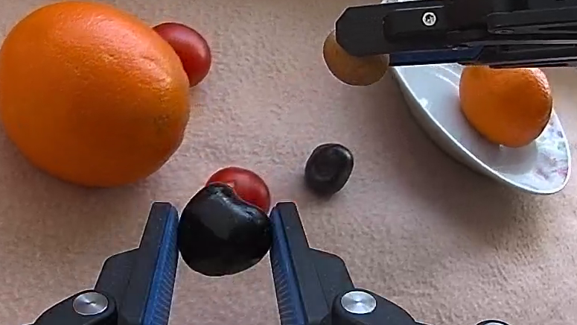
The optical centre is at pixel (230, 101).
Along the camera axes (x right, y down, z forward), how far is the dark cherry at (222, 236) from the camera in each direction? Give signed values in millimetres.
(0, 35, 111)
